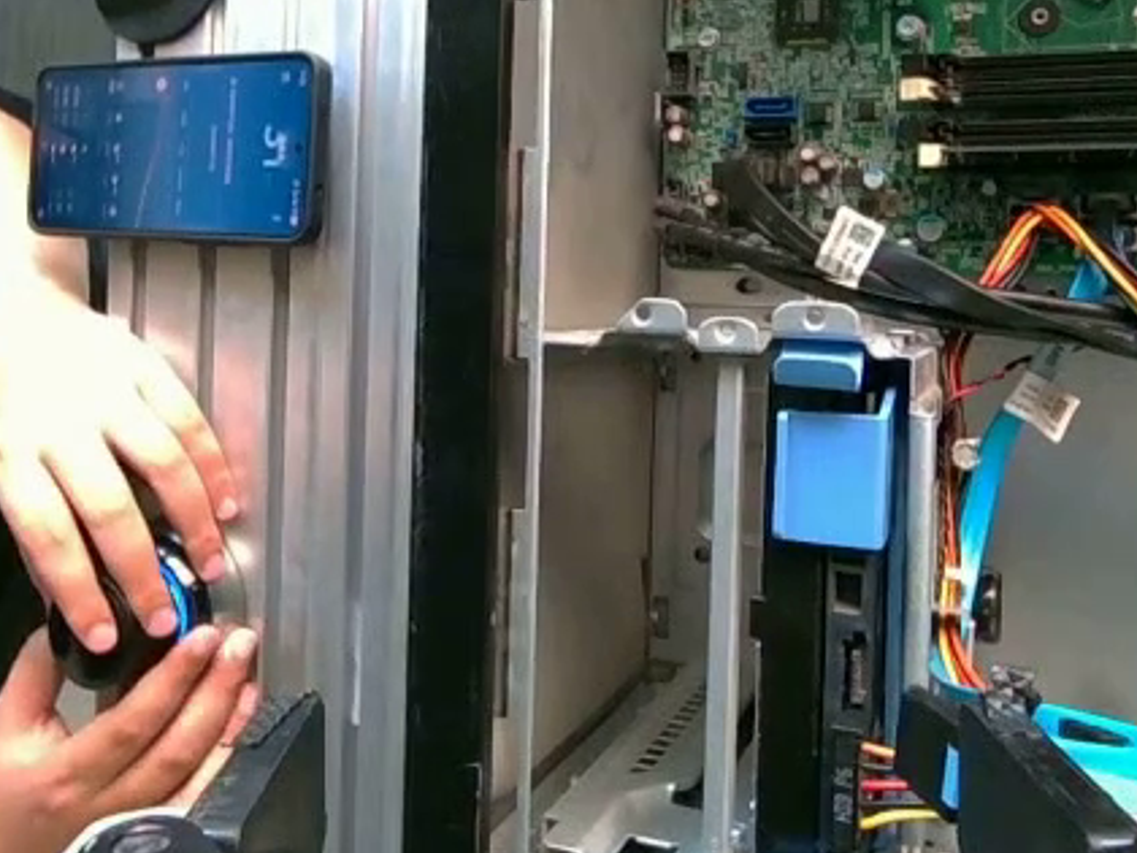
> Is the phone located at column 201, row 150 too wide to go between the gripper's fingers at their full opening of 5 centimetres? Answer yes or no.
yes
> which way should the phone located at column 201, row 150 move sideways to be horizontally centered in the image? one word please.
right
